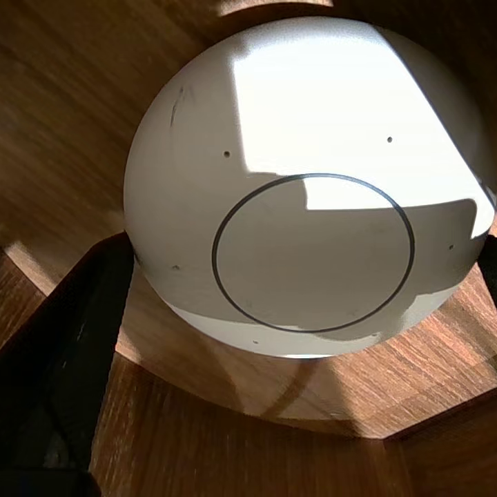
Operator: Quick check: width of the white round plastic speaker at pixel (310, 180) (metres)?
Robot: Approximately 0.080 m.
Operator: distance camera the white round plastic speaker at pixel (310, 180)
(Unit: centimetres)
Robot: That's 8.7 cm.
